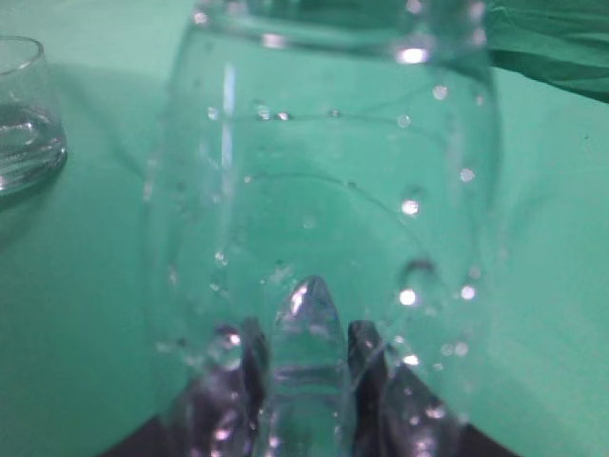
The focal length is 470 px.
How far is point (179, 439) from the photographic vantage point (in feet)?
0.223

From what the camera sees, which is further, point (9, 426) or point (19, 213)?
point (19, 213)

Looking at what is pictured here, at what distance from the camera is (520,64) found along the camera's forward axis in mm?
427

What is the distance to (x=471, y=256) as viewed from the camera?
0.791ft

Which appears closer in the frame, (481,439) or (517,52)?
(481,439)

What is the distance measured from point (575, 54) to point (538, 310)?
0.933 feet

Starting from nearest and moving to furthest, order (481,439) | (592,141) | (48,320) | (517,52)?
(481,439) → (48,320) → (592,141) → (517,52)

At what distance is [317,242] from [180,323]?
81 mm

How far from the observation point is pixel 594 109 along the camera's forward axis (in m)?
0.364

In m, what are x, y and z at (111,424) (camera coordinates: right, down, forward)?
(-0.074, 0.080, 0.178)

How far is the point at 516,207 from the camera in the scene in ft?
0.893

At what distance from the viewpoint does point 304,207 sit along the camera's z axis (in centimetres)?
27.8

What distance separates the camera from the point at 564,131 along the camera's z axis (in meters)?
0.338

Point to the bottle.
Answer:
[324, 171]

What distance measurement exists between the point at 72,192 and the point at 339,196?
17.3 centimetres

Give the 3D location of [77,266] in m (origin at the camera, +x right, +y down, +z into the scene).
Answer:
(-0.122, 0.029, 0.250)

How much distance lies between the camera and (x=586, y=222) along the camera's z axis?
258 millimetres

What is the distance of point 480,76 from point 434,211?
202 mm
